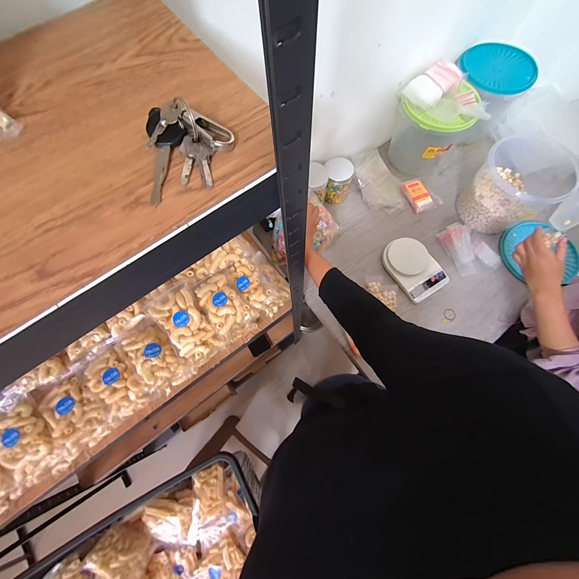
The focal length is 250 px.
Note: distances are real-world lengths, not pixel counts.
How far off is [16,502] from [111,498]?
120.2 centimetres

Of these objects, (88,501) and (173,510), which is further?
(88,501)

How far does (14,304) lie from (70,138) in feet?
0.459

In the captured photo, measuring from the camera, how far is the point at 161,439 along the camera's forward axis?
1.179 m

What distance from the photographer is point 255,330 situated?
0.607 m

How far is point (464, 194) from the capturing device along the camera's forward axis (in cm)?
78.4

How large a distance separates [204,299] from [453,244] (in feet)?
2.296

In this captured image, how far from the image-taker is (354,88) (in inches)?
24.66

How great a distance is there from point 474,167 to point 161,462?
183.5 centimetres

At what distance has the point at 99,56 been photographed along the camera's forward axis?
9.27 inches

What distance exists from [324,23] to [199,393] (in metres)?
1.069

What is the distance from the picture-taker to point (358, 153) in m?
0.840

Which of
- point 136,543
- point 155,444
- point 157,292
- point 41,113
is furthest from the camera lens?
point 155,444

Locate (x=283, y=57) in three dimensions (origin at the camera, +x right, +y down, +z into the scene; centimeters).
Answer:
(-0.3, -12.3, 13.2)

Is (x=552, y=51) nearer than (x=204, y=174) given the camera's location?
No

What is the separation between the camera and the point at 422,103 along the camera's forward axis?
66.8 cm

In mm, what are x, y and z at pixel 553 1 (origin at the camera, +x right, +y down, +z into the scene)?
(815, -889, 773)

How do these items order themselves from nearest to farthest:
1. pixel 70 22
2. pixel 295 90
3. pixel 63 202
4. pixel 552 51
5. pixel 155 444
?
1. pixel 295 90
2. pixel 63 202
3. pixel 70 22
4. pixel 552 51
5. pixel 155 444

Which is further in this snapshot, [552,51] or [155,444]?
[155,444]

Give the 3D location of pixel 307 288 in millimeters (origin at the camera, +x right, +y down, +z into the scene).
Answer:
(51, -3, 719)

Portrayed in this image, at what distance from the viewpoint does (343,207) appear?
2.707 feet

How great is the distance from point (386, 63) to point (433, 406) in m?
0.782

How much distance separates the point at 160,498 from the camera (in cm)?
63.6
